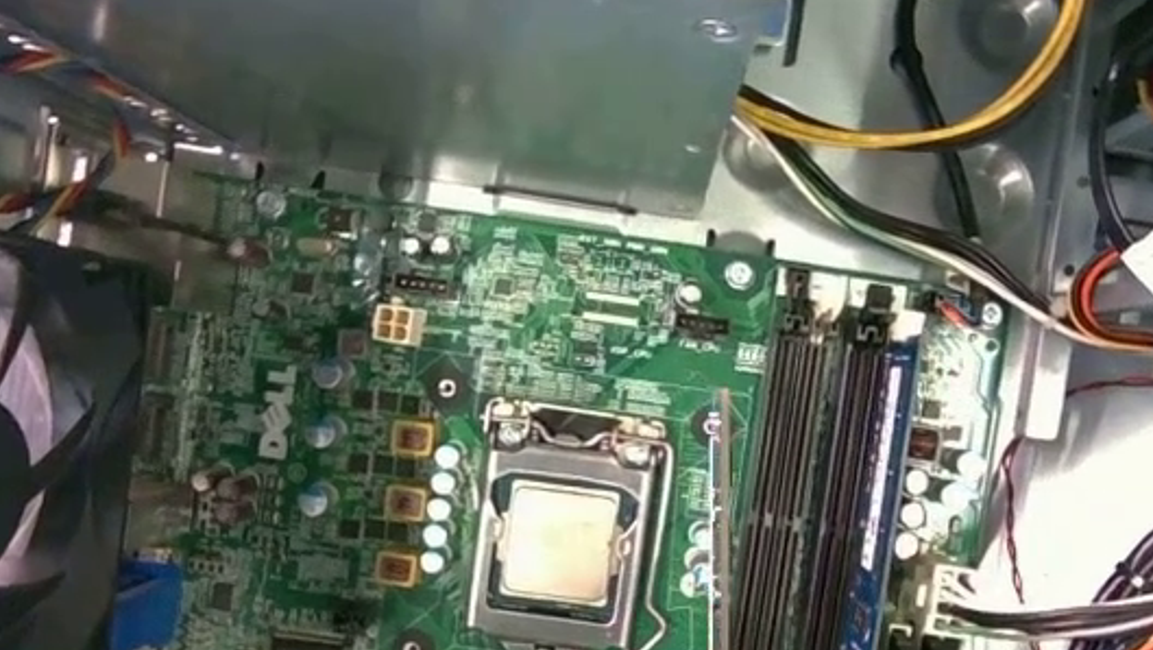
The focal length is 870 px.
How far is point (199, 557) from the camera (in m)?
0.24
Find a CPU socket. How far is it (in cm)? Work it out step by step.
Pixel: (572, 491)
Opposite edges: (552, 648), (581, 410)
Span in the image = sqrt((581 - 552)**2 + (648 - 410)**2) = 240 px
Actual span ~ 6.7 cm
Depth = focal length * actual span / span in the image = 870 * 6.7 / 240 = 24.3 cm
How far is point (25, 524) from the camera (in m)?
0.17
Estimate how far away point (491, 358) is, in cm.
24.3
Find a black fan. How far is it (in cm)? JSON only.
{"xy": [57, 313], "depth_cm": 17.0}
